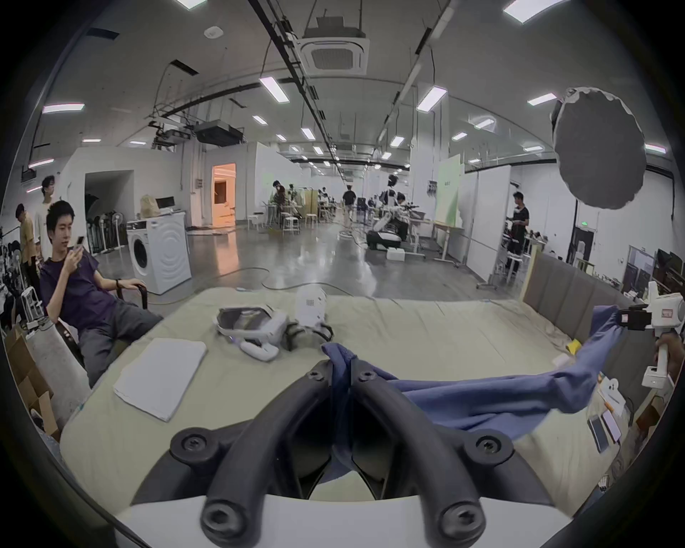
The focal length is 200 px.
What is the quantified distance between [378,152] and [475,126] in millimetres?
3681

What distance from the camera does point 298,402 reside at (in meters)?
0.070

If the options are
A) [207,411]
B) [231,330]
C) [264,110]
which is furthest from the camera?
[264,110]

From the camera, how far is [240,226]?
5903mm

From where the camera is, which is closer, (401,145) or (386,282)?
(386,282)

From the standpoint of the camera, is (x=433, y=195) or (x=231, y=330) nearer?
(x=231, y=330)

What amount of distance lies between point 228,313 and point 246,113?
7215mm

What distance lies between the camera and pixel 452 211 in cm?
334.1

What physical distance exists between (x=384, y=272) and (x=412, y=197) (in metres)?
3.564

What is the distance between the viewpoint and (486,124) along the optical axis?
173.39 inches

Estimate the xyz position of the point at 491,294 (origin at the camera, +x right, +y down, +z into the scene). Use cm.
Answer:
(203.2, 26.7, 227.5)

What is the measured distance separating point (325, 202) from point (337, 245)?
288.2 cm

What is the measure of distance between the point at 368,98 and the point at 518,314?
273.92 inches

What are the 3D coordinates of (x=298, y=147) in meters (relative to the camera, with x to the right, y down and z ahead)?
(-1.649, -4.655, 6.376)

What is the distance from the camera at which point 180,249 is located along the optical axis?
1.848 metres

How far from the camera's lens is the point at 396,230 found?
425.7 centimetres

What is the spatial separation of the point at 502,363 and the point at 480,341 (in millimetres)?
144

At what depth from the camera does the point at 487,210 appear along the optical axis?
2473 mm

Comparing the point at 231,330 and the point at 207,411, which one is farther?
the point at 231,330

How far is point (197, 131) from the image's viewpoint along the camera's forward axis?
3.954 meters

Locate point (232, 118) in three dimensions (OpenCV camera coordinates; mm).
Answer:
(-3622, -5086, 4642)

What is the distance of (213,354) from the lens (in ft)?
1.744

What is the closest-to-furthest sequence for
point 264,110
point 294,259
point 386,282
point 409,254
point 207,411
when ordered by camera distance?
point 207,411, point 386,282, point 294,259, point 409,254, point 264,110
